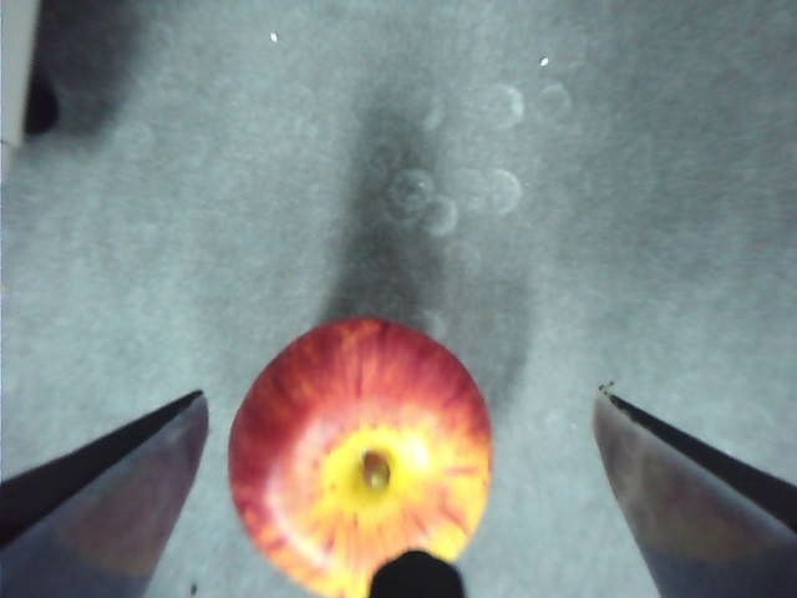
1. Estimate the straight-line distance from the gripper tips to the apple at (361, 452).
2 centimetres.
